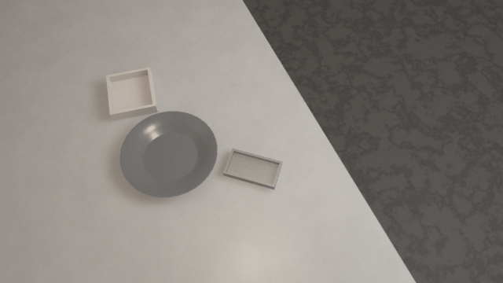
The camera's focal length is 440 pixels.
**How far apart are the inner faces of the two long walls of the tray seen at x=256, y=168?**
about 2 inches

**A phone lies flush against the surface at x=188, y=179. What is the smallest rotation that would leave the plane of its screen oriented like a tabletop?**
about 24°

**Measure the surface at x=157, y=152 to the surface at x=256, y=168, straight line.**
about 8 inches

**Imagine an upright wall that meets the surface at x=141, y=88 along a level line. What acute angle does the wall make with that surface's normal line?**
about 0°

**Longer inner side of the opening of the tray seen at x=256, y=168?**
about 4 inches

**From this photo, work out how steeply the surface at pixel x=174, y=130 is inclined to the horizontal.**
about 19°

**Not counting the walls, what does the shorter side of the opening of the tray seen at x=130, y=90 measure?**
about 3 inches

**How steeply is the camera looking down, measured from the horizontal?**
about 61°

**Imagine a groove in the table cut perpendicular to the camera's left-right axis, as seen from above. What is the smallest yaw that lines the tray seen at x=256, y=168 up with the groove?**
about 72°

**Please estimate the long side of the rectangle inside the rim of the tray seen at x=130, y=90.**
about 4 inches

